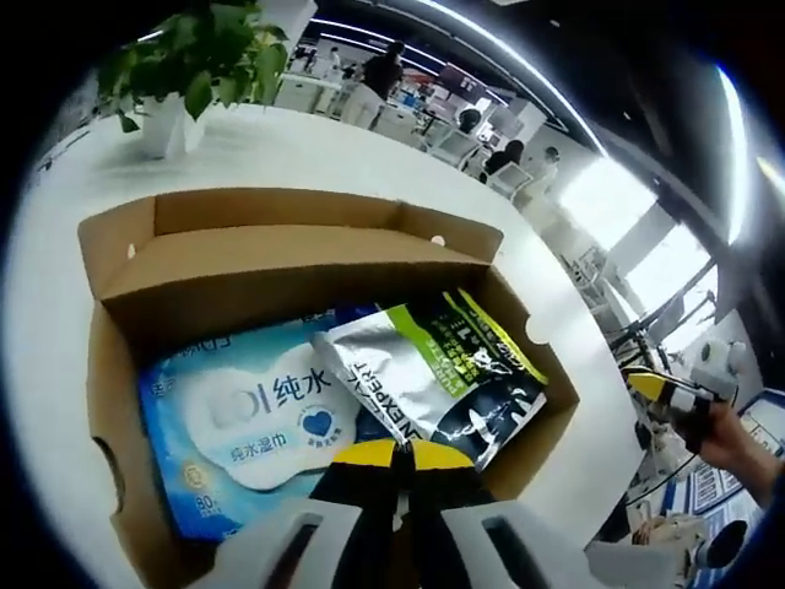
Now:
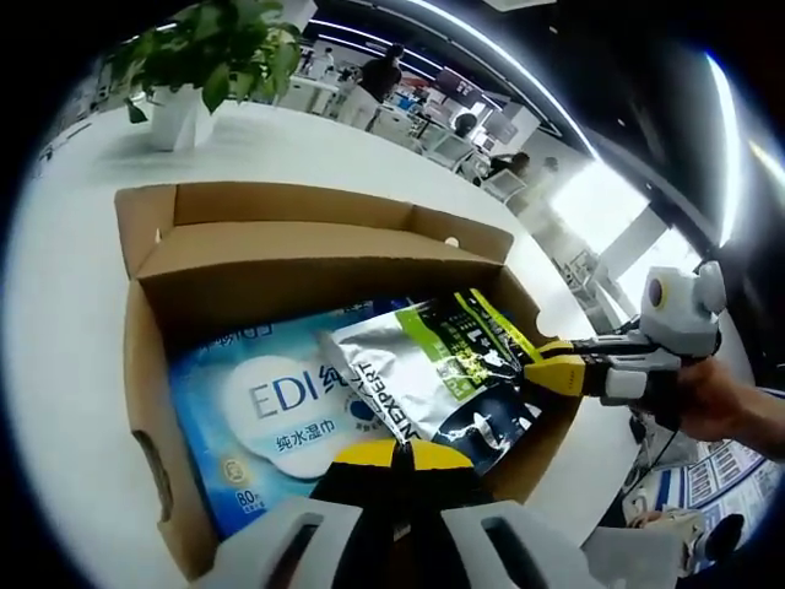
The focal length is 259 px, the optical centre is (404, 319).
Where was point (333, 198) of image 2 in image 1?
[311, 199]
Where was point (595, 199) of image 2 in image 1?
[603, 195]
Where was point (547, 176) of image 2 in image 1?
[550, 167]
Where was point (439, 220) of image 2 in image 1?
[427, 217]
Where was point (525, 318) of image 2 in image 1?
[512, 319]
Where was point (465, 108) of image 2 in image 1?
[470, 104]
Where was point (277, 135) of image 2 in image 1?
[270, 136]
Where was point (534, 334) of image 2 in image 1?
[520, 336]
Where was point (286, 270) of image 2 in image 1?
[233, 283]
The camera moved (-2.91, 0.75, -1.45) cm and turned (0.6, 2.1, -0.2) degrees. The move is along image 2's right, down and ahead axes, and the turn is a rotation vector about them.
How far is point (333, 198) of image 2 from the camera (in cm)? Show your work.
Same point in image 1: (311, 199)
Lens distortion: too large to triangulate
Depth by eye ~ 25.4 cm
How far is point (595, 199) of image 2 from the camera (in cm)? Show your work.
Same point in image 1: (603, 195)
Lens distortion: too large to triangulate
Depth by eye ~ 332.7 cm
